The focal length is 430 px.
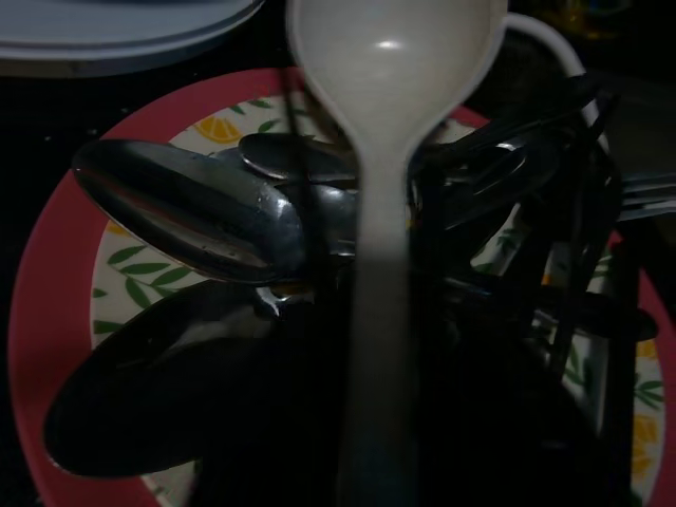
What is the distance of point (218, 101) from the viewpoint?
0.171m

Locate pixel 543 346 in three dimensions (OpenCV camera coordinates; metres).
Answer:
(0.068, 0.032, 0.144)

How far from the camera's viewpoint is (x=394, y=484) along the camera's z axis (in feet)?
0.259

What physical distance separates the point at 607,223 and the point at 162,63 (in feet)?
0.676

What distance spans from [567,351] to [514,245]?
0.151ft

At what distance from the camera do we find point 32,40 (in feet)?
0.555

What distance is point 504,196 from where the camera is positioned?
0.164m

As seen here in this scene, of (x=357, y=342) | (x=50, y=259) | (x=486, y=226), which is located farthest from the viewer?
(x=486, y=226)

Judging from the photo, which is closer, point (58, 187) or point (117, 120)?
point (58, 187)

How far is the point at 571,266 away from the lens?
0.520 ft

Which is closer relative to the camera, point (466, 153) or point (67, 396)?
point (67, 396)

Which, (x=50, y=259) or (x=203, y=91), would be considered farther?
(x=203, y=91)

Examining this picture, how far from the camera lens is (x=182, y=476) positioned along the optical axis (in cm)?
10.3

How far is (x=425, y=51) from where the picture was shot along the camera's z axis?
17.1cm

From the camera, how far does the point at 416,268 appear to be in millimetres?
121

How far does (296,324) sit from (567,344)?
99mm

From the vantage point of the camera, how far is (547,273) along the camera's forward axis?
0.528 feet

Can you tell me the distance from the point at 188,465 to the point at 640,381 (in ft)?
0.480

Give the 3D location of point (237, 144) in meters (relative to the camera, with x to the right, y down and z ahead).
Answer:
(-0.040, -0.041, 0.163)

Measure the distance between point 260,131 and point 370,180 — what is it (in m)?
0.055

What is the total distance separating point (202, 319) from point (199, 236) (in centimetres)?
2.5

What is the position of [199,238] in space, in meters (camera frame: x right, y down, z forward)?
(-0.042, -0.004, 0.127)

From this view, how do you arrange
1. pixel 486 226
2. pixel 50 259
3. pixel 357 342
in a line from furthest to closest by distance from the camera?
pixel 486 226 > pixel 50 259 > pixel 357 342
